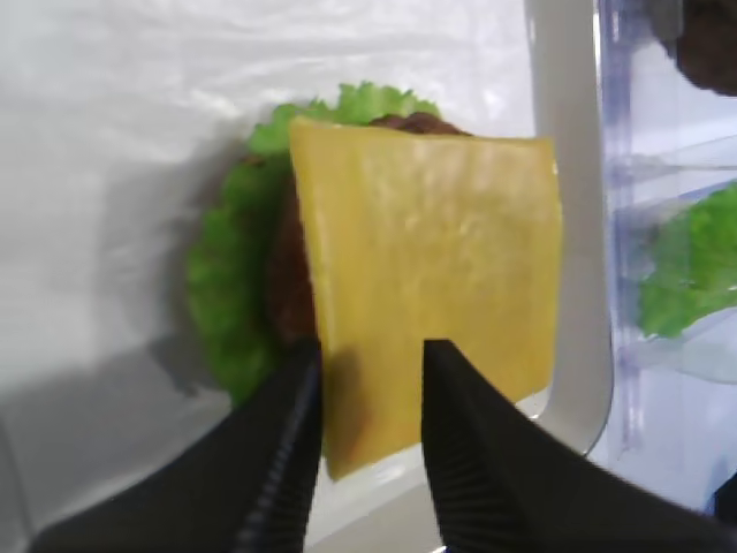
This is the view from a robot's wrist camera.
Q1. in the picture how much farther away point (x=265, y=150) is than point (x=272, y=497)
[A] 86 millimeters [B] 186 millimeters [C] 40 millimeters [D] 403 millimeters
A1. A

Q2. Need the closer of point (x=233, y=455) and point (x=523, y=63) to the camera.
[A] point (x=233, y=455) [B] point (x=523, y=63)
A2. A

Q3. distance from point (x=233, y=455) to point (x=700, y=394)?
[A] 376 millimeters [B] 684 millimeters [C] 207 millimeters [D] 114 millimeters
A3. A

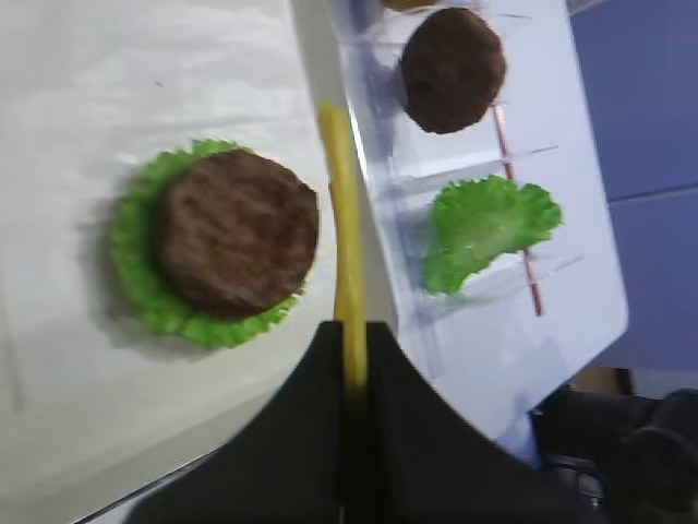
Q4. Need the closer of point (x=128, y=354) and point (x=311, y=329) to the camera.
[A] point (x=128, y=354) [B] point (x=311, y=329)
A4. A

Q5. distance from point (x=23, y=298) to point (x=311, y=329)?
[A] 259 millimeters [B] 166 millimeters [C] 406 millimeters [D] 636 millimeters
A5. B

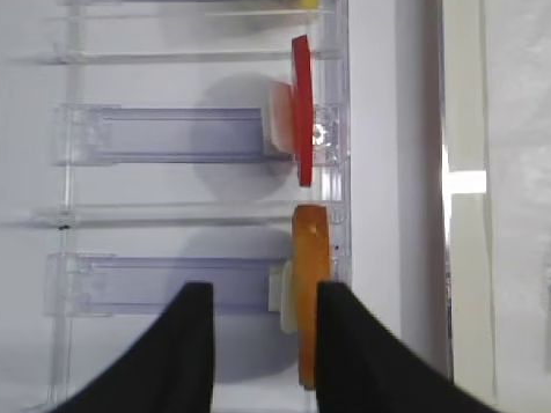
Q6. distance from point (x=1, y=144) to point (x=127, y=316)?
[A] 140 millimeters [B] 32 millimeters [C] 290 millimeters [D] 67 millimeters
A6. A

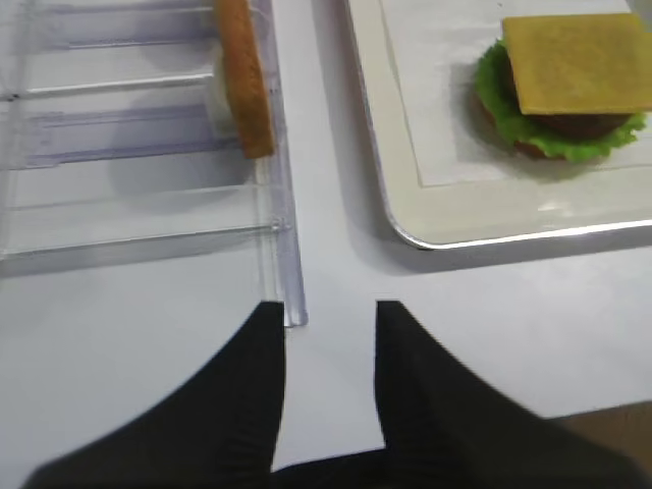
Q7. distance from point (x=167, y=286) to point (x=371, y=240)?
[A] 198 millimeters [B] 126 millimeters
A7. B

